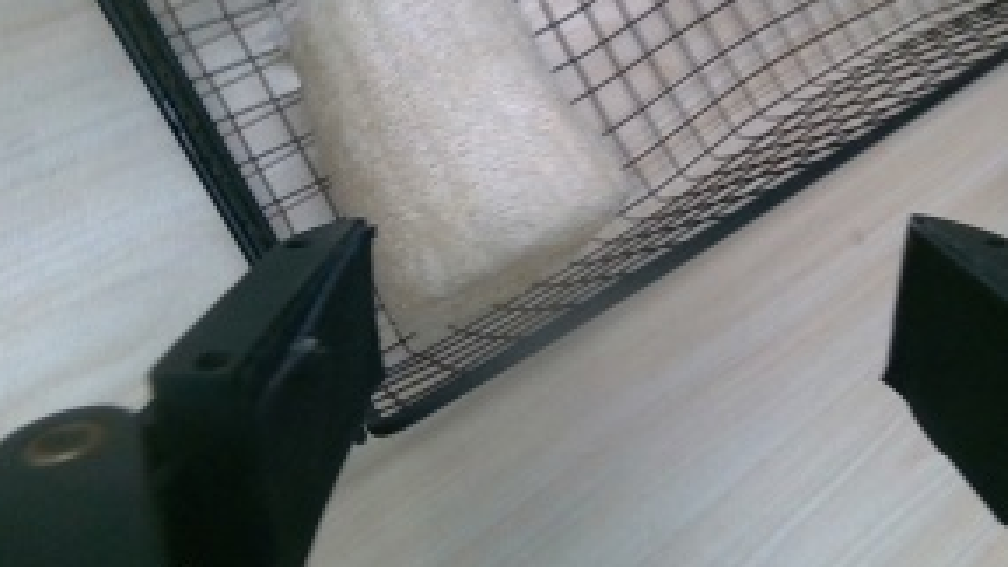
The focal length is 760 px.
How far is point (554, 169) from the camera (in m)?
0.164
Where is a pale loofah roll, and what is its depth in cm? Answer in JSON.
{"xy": [446, 148], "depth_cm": 16.2}
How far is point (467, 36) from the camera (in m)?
0.170
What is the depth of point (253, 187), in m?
0.209
